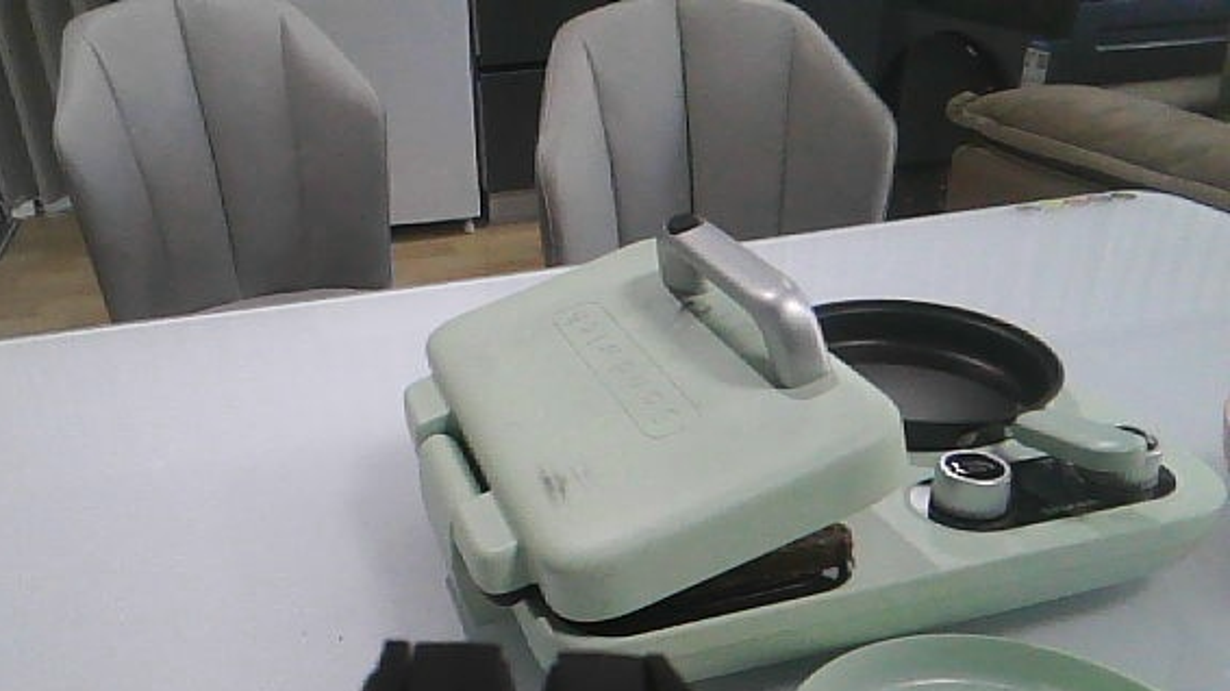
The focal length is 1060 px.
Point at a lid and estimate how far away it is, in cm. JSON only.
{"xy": [657, 433], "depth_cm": 46.1}
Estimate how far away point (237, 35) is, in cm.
163.9
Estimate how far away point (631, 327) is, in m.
0.540
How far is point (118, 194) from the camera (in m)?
1.550
